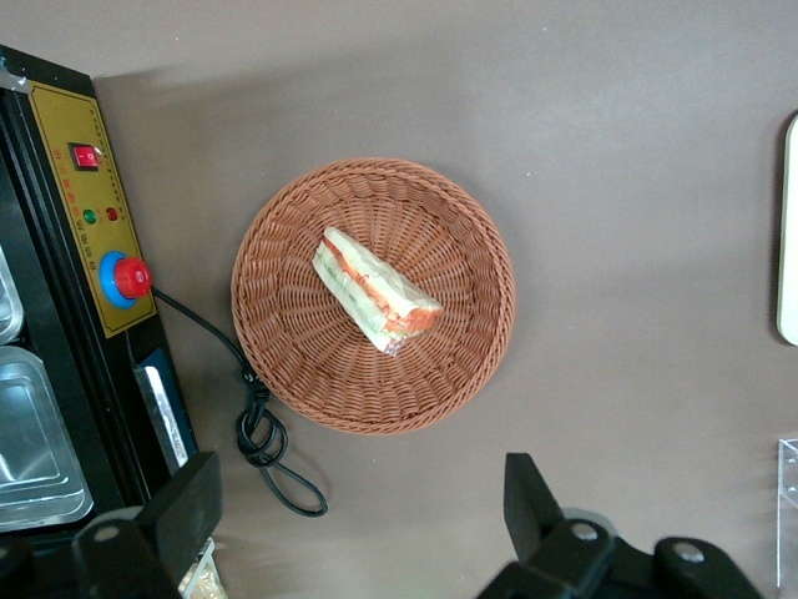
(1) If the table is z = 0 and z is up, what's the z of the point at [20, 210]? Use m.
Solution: Its height is 0.156 metres.
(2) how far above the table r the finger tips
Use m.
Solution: I'd estimate 0.397 metres.
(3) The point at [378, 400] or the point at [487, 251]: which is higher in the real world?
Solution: The point at [487, 251] is higher.
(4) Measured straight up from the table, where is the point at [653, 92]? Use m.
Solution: It's 0.000 metres up.
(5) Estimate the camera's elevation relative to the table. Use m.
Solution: It's 0.542 metres up.
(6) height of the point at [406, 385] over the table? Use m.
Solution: Its height is 0.018 metres.
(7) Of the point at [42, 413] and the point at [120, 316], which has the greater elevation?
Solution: It's the point at [42, 413].
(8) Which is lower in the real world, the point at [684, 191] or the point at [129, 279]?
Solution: The point at [684, 191] is lower.
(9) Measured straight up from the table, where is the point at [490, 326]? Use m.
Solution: It's 0.047 metres up.
